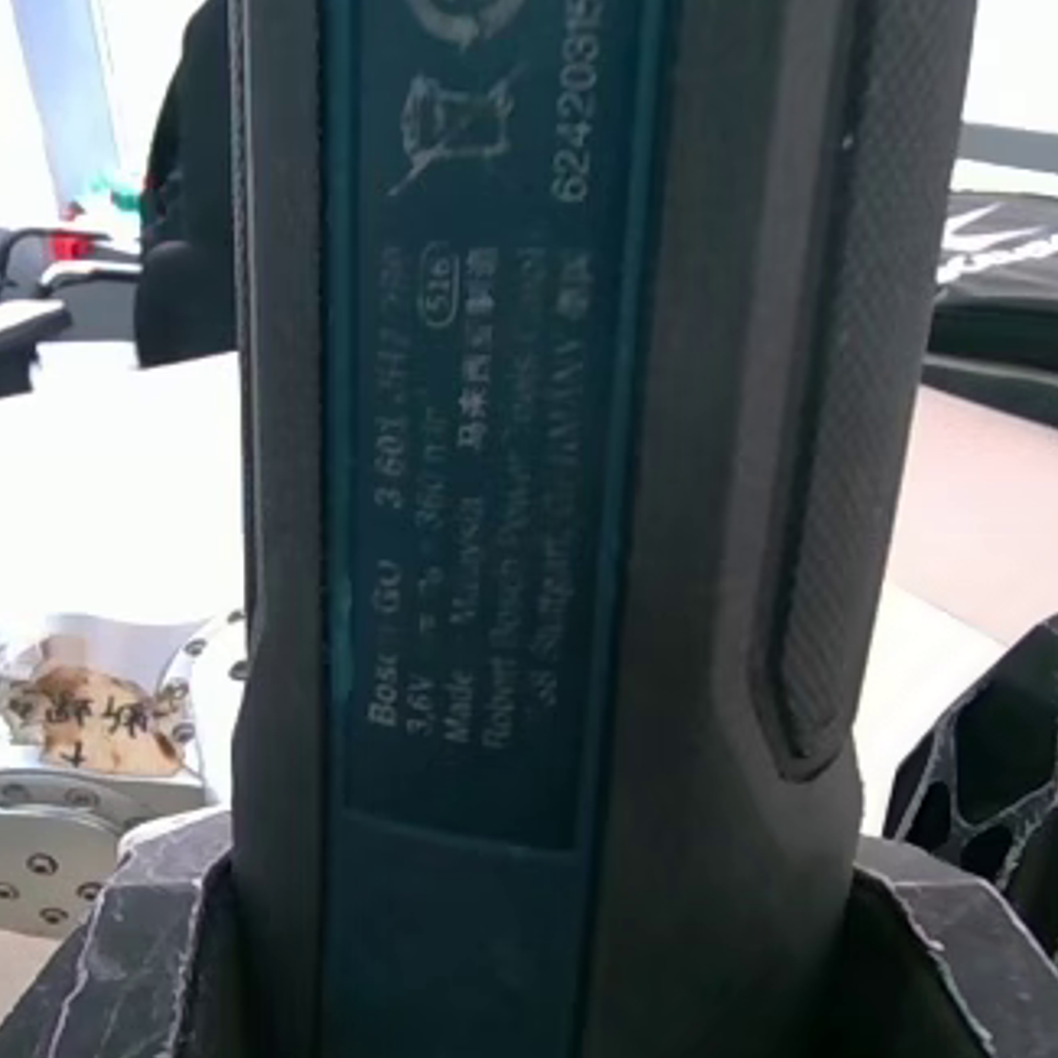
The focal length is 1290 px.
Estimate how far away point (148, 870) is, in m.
0.079
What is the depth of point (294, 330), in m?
0.063
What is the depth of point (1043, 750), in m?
0.134
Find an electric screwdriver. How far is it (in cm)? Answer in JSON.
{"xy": [590, 196], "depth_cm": 5.7}
